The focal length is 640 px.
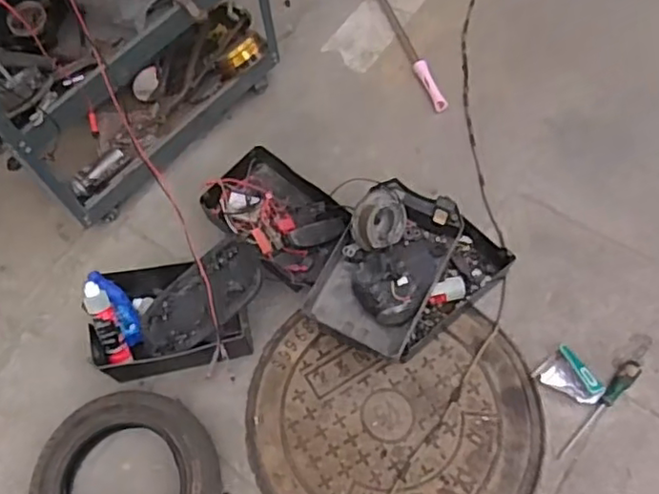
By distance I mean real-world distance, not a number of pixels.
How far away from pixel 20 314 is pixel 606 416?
128.9cm

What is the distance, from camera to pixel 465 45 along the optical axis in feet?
5.694

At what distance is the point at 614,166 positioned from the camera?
1540 mm

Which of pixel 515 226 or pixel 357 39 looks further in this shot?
pixel 357 39

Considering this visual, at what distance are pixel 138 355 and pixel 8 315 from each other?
356 millimetres

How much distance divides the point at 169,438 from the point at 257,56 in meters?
0.916

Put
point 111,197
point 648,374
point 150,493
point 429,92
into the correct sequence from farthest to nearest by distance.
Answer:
point 429,92 > point 111,197 > point 648,374 > point 150,493

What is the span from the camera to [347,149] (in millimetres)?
1602

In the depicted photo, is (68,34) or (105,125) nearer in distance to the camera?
(68,34)

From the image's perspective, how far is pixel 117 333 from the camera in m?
1.298

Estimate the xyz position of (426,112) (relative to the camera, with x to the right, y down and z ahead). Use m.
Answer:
(0.239, -0.336, 1.633)

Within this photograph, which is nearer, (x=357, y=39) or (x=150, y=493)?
(x=150, y=493)

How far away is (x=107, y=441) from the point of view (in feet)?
4.140

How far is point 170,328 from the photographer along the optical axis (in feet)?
4.306

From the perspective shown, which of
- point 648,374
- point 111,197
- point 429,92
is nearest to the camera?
point 648,374

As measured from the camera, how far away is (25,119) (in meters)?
1.166

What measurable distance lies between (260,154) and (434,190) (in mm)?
427

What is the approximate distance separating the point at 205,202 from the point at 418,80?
633 mm

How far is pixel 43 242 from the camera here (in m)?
1.522

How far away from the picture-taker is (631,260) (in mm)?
1469

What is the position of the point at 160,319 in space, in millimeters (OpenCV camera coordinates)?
(-361, 154, 1333)

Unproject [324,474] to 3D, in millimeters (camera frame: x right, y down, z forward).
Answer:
(-11, 458, 1274)

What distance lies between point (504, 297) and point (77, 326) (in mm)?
941
